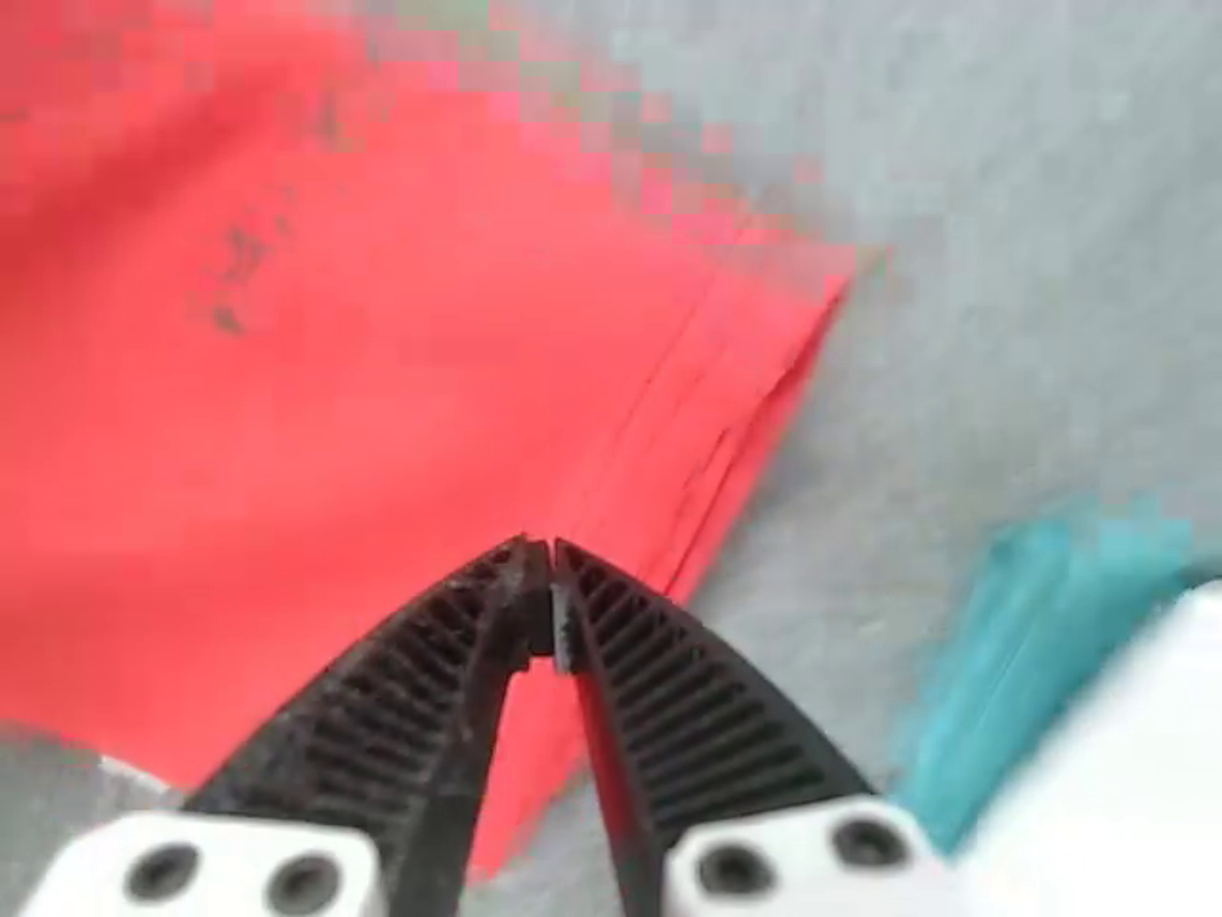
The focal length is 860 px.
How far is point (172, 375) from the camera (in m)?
0.183
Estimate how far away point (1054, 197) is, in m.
0.194
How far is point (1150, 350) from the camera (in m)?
0.201
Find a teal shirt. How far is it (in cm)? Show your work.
Location: (1041, 612)
Endpoints: (895, 785), (1142, 508)
Span in pixels = √((1142 - 895)² + (785 - 508)²) = 371 px
Actual span ≈ 8.8 cm
Distance = focal length × actual span / span in pixels = 860 × 8.8 / 371 = 20.4 cm
